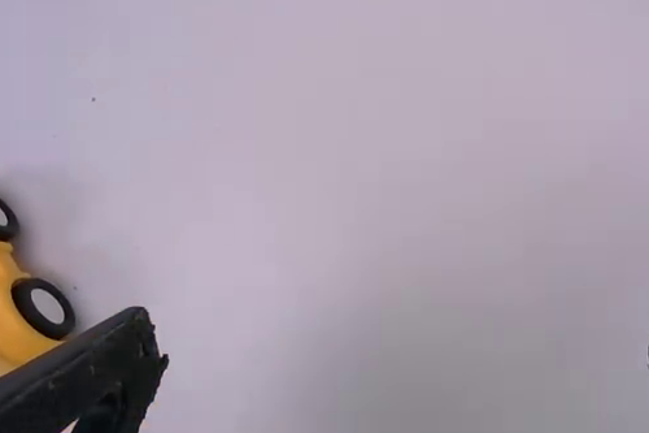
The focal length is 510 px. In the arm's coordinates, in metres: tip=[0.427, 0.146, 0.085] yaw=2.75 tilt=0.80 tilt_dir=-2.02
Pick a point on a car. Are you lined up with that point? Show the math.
Car: pixel (14, 312)
Where the gripper would land, going straight down: (390, 331)
Gap right in the image ≈ -0.135 m
Gap up in the image ≈ 0.007 m
Image right, in the arm's axes = (cos(yaw), sin(yaw)) = (cos(2.75), sin(2.75)) = (-0.924, 0.382)
Image up, in the arm's axes = (-sin(yaw), cos(yaw)) = (-0.382, -0.924)
Move = gap right × image right + gap up × image up = -0.135 × (-0.924, 0.382) + 0.007 × (-0.382, -0.924) = (0.122, -0.058) m
Target = tip + move = (0.427, 0.146) + (0.122, -0.058) = (0.549, 0.088) m
Length of the move = √(0.122² + (-0.058)²) = 0.135 m
Lined up (within 0.02 m)? 0.135 ≥ 0.02, so no
